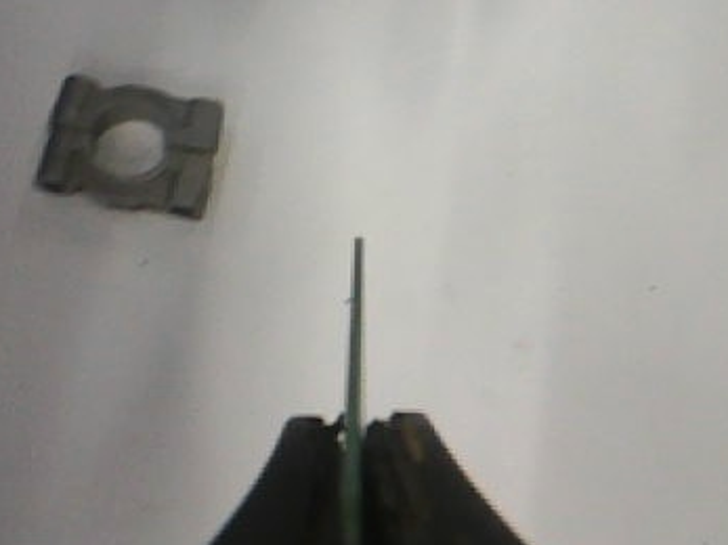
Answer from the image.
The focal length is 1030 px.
The range from the camera to the spot at (384, 539) is 9.9 centimetres.
The spot at (716, 516) is at a depth of 31.5 centimetres.
The image puts the spot at (154, 286) at a depth of 31.7 centimetres.
The additional distance from the camera to the spot at (177, 449), beyond the spot at (378, 455), is 19.7 centimetres.
The depth at the spot at (210, 300) is 31.8 centimetres.
The estimated depth of the spot at (332, 432) from the camera is 10.9 centimetres.
Measured point to point, the spot at (154, 286) and the spot at (716, 516) are 18.4 centimetres apart.
